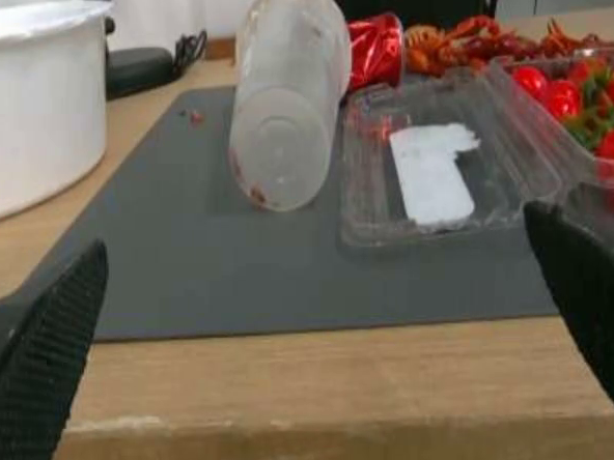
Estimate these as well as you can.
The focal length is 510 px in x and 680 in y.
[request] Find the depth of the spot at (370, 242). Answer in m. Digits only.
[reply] 0.251
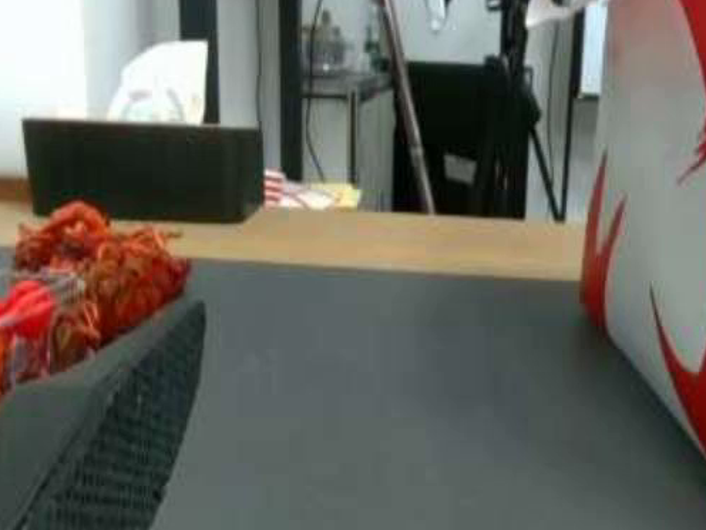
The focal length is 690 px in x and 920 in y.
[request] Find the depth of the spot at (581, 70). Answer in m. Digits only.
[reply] 2.529
